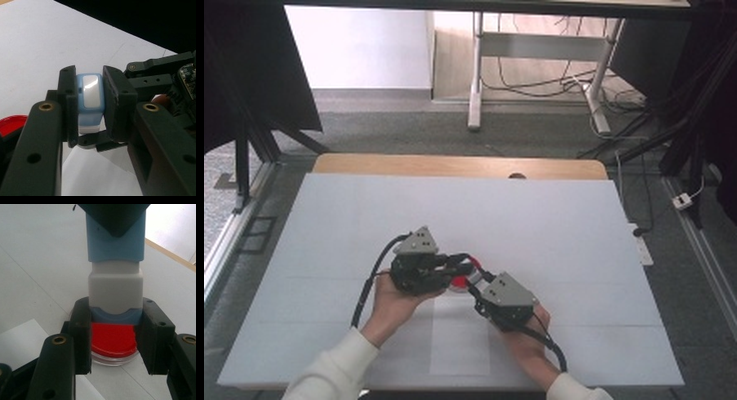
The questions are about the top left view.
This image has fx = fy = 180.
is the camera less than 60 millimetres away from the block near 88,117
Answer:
no
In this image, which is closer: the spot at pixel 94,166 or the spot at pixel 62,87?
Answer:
the spot at pixel 62,87
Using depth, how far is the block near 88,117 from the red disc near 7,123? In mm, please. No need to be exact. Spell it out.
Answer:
one hundred thirty-two millimetres
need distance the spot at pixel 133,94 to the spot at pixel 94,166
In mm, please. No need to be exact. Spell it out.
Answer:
one hundred forty-six millimetres
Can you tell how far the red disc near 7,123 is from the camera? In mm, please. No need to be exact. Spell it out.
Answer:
one hundred ninety-four millimetres
